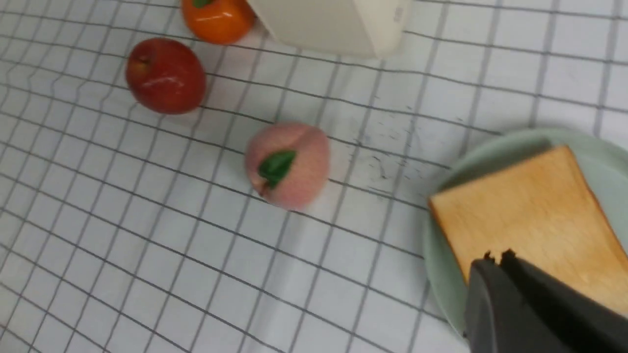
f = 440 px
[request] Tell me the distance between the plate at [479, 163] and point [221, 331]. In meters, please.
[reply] Approximately 0.284 m
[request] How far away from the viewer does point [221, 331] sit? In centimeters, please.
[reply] Approximately 42.8 cm
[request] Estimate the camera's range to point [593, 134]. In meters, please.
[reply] Approximately 0.361 m
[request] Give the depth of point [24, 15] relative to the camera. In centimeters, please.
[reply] Approximately 70.4 cm
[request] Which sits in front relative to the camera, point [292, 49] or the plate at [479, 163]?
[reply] The plate at [479, 163]
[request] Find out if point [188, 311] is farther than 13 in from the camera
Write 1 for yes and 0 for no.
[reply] 1
